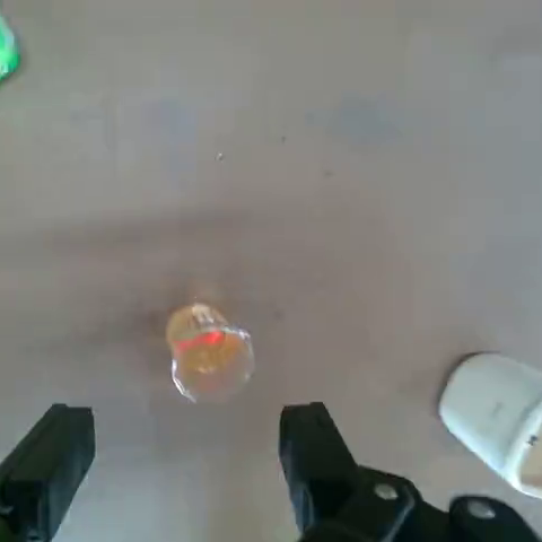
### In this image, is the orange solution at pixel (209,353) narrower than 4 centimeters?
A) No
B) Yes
A

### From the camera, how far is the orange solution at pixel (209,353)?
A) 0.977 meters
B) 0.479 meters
B

